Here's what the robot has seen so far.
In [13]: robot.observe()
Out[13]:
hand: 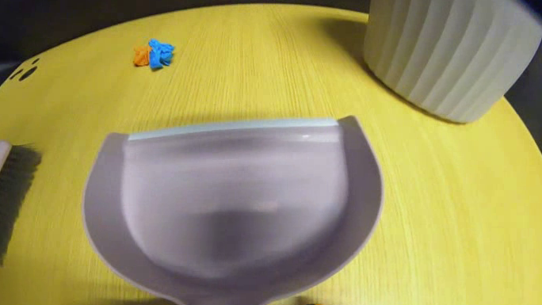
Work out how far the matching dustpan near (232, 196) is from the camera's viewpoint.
6.6 inches.
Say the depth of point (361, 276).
5.5 inches.
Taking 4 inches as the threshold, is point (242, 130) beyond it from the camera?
Yes.
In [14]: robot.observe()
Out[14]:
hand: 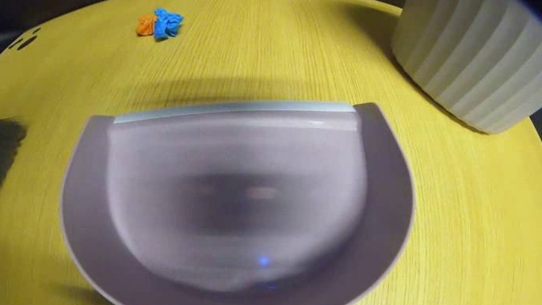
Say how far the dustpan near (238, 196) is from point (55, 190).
5.7 inches.
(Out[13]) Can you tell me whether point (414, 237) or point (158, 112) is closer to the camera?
Point (414, 237).
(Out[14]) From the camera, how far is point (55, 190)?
5.5 inches.
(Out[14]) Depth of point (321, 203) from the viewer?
5.7 inches.
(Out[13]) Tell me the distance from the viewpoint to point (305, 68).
11.2 inches.
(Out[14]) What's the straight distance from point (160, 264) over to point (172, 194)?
1.9 inches.
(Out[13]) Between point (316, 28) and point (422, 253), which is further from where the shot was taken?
Point (316, 28).
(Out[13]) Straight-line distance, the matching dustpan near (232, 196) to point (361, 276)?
4.2 inches.
